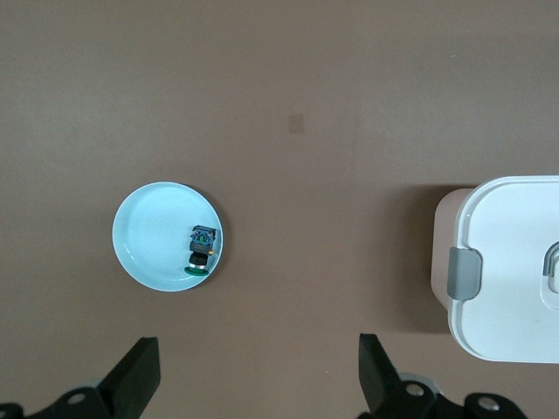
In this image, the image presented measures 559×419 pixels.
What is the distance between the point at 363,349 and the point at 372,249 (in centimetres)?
44.3

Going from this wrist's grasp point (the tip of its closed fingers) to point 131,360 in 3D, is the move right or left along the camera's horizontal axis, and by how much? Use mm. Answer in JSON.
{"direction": "left", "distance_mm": 47}

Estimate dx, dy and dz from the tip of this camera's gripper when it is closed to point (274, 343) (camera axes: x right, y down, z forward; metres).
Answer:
(-0.003, 0.166, 0.428)

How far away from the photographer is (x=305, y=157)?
1.800ft

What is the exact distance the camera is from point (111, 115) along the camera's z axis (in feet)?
1.803

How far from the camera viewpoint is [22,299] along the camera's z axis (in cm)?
59.8

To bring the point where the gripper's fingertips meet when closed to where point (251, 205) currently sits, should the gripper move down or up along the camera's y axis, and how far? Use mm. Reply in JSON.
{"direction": "up", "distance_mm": 75}

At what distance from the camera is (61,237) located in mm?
580

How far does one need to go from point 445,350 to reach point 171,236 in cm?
51.2

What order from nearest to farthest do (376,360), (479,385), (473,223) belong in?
(376,360)
(473,223)
(479,385)

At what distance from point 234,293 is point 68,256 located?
0.973 ft

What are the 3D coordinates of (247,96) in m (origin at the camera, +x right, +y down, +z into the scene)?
(-0.055, -0.186, 0.538)

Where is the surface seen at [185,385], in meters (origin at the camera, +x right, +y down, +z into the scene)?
(-0.175, 0.312, 0.609)

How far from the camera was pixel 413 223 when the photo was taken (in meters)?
0.557

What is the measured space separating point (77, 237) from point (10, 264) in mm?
134

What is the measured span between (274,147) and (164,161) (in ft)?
0.600

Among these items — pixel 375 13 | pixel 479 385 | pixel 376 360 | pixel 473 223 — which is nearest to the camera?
pixel 376 360

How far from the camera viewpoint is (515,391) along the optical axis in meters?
0.588

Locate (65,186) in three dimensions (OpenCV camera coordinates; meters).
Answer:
(-0.367, -0.046, 0.568)

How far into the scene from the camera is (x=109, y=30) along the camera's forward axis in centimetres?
53.2

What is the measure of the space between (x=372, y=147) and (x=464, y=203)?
18.3 cm

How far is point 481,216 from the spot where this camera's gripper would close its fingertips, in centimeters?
34.5

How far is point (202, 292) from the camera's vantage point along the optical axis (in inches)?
23.03

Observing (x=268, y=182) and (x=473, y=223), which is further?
(x=268, y=182)

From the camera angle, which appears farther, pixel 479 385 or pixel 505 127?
pixel 479 385

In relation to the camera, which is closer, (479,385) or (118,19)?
(118,19)

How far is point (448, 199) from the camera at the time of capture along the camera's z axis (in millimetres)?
496
